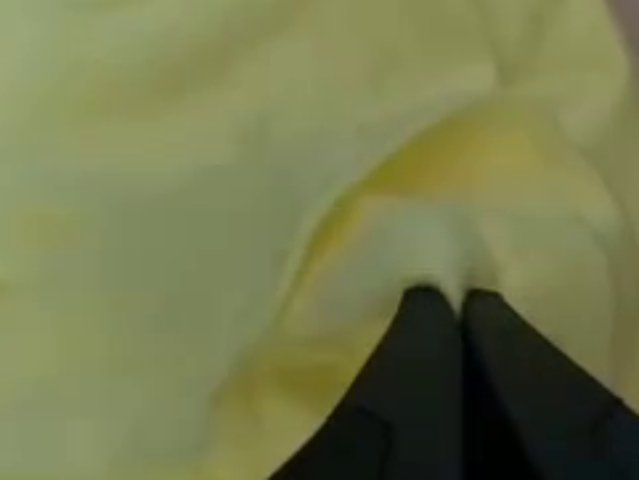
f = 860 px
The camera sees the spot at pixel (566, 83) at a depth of 23 centimeters.
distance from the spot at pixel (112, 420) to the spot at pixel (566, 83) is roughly 15 centimeters
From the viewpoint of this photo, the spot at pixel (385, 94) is 25 centimeters away.
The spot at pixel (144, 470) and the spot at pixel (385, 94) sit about 12 centimeters from each other.
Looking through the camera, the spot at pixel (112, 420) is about 24 centimeters away.
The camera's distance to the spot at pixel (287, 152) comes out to 25 centimeters.
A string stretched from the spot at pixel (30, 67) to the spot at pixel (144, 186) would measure 6 centimeters.
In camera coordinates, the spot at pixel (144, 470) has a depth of 23 centimeters.
